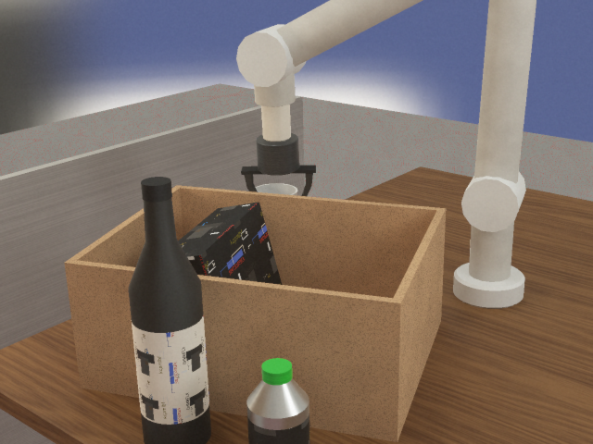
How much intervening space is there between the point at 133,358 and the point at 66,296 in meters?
0.69

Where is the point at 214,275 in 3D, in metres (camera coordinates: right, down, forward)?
(-0.099, 0.064, 1.012)

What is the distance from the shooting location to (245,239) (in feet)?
3.62

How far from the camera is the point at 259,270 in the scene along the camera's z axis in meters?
1.13

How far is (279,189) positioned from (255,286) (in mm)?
587

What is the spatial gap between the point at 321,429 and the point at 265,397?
0.16 meters

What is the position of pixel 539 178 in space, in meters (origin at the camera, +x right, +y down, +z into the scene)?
(1.362, -0.247, 4.712)

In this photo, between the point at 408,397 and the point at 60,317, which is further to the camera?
the point at 60,317

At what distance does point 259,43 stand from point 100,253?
0.38 meters

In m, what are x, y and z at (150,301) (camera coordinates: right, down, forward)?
(-0.147, 0.080, 0.849)

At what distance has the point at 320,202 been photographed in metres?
1.18

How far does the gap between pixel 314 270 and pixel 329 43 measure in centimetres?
32.6

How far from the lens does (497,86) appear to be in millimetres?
1130

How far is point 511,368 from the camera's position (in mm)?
1067

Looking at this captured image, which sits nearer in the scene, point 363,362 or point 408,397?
point 363,362

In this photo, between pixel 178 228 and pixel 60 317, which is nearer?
pixel 178 228

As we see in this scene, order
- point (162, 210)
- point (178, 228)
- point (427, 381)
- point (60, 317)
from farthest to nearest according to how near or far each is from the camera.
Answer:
point (60, 317) → point (178, 228) → point (427, 381) → point (162, 210)

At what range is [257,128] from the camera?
6.466ft

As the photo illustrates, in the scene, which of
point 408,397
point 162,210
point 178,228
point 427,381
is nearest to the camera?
point 162,210

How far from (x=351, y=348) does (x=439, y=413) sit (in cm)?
15.7

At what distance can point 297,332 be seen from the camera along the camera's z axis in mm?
918

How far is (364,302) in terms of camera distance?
0.88 m

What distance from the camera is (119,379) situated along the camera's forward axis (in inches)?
40.25
